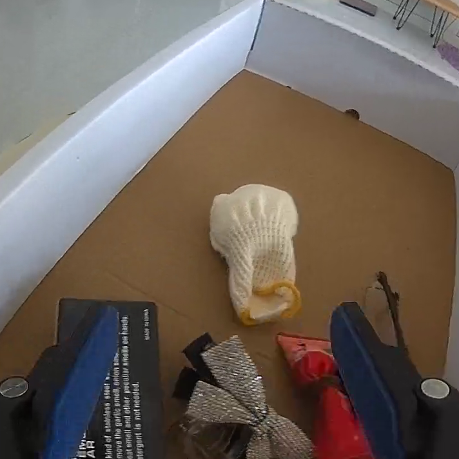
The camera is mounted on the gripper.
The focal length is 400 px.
Input: Which side of the red packet at (337,417) is the cream knitted glove not on, right or left?
Output: right
Input: From the camera's view, is the claim 'the cream knitted glove is not right of the red packet at (337,417)' mistaken?
Output: no
Input: Swinging the camera right or left would put the white-walled box at (75,173) farther from the centre of view. Which is it?
Output: right
Input: Turning the camera which way, right or left, would succeed in moving the white-walled box at (75,173) toward the centre of the frame?
Output: left
